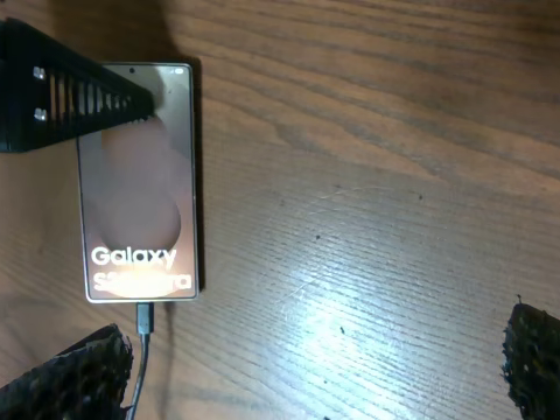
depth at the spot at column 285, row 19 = 232mm
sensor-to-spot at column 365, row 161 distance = 222mm
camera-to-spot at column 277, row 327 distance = 260mm
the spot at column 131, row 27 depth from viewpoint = 279mm
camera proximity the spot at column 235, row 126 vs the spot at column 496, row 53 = the spot at column 496, row 53
